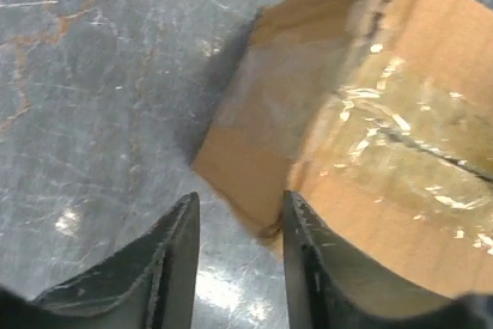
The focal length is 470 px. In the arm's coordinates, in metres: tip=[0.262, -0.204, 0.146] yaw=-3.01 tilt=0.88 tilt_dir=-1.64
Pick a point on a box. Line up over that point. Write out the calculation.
Box: pixel (383, 97)
Going straight down, the gripper lands at: (188, 171)
Gap right in the picture: about 0.051 m
Gap up in the picture: about 0.035 m
Picture right, in the arm's axes = (cos(yaw), sin(yaw)) = (cos(-3.01), sin(-3.01)) = (-0.991, -0.131)
Picture up, in the arm's axes = (-sin(yaw), cos(yaw)) = (0.131, -0.991)
Move = gap right * picture right + gap up * picture up = 0.051 * (-0.991, -0.131) + 0.035 * (0.131, -0.991) = (-0.046, -0.041) m
New position = tip + move = (0.262, -0.204) + (-0.046, -0.041) = (0.216, -0.245) m
Length of the move = sqrt((-0.046)^2 + (-0.041)^2) = 0.062 m
Lined up before the move (within 0.02 m)? 0.062 >= 0.02, so no
